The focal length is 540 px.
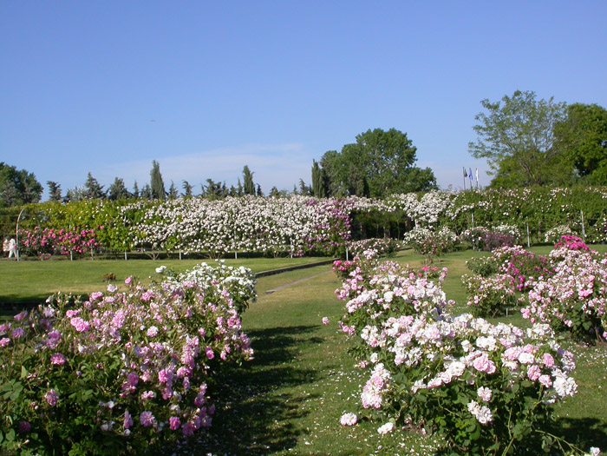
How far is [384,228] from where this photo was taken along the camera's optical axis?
32.1 meters

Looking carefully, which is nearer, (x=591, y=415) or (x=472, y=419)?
(x=472, y=419)

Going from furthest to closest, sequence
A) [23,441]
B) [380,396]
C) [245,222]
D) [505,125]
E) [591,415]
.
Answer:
1. [505,125]
2. [245,222]
3. [591,415]
4. [380,396]
5. [23,441]

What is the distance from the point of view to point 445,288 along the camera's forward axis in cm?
1322

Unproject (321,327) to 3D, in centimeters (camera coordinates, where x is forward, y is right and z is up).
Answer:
(960, 32, -176)

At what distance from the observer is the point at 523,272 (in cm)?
1097

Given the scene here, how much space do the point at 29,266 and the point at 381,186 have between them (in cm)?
5029

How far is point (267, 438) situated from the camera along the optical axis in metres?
4.41

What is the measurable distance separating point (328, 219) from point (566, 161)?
29334 millimetres

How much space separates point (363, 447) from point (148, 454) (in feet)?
5.18

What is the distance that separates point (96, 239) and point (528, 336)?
25.5m

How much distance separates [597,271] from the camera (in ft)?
21.0

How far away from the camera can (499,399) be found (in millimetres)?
2908

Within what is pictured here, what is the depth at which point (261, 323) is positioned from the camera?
10125 mm

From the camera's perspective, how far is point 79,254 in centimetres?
2645

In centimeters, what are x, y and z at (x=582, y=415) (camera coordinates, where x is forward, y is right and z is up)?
(456, 235, -158)

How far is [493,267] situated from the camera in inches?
482

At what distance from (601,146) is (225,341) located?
5229 cm

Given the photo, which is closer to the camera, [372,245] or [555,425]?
[555,425]

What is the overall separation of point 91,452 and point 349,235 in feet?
74.6

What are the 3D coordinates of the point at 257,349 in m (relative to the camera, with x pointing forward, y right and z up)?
(7.93, -0.68, -1.78)

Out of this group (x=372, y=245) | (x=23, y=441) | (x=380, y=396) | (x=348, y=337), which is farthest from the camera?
(x=372, y=245)

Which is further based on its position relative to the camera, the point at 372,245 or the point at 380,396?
the point at 372,245
